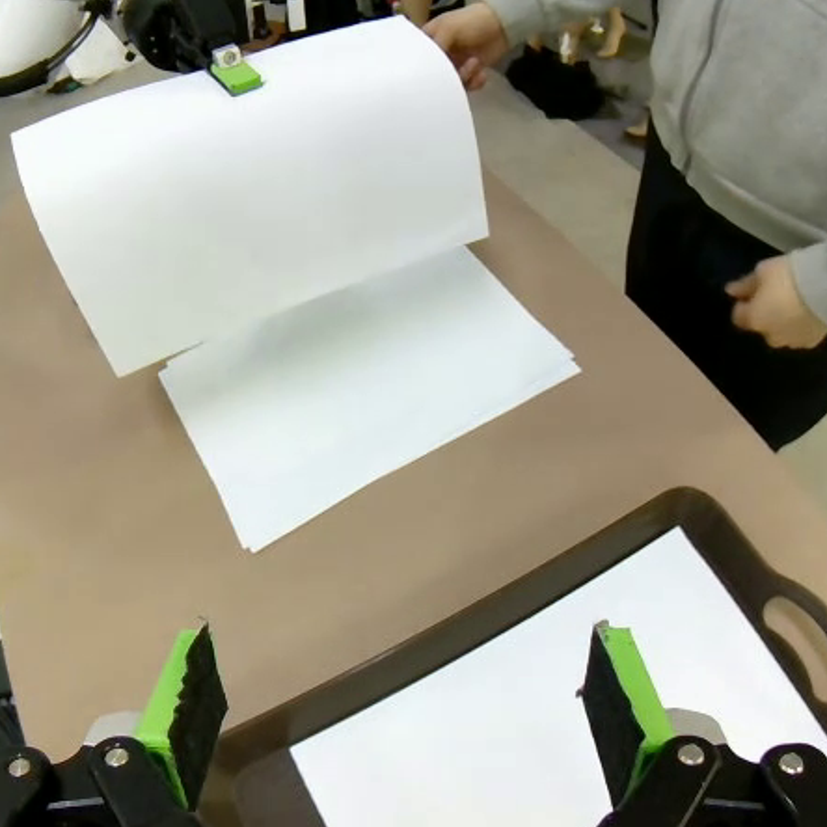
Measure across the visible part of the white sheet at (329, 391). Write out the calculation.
Real size ≈ 29.6 cm
Endpoints: (203, 461), (508, 292)
Size in the image = √((508 − 203)² + (461 − 292)²) = 349 px
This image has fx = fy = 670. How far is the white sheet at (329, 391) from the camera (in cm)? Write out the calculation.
Depth = focal length × real size / size in the image = 670 × 29.6 / 349 = 56.8 cm
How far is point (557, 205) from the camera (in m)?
1.916
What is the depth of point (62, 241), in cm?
36.4
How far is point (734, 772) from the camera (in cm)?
8.8
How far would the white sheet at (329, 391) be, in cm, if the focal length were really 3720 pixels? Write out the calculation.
Depth = focal length × real size / size in the image = 3720 × 29.6 / 349 = 315.5 cm
